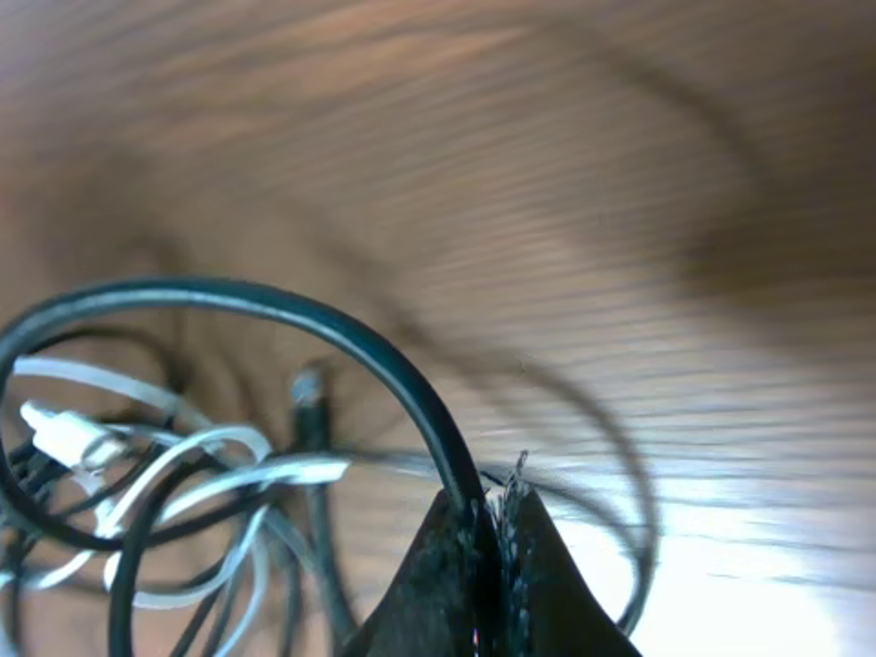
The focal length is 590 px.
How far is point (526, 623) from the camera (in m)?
0.06
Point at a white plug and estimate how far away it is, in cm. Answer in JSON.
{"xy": [75, 440], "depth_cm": 24.7}
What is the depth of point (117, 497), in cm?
25.1
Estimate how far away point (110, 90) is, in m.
0.27
